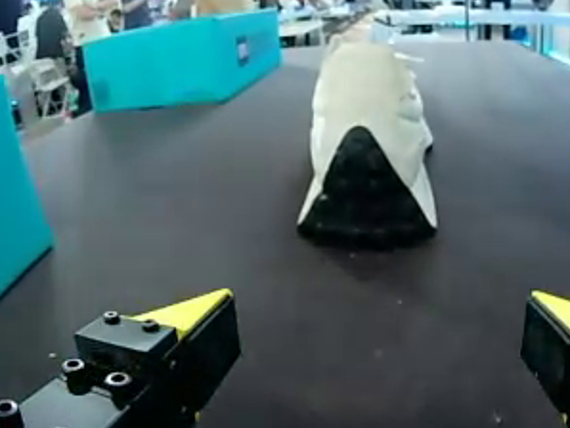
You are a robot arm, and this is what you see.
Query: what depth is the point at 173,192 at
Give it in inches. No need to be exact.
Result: about 14 inches
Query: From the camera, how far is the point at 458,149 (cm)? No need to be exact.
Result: about 37 centimetres
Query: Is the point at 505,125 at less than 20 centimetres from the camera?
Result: nope
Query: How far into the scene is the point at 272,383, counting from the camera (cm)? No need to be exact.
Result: about 18 centimetres
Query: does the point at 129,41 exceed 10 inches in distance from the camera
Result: yep
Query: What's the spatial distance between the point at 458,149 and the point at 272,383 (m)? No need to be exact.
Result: about 0.29 metres
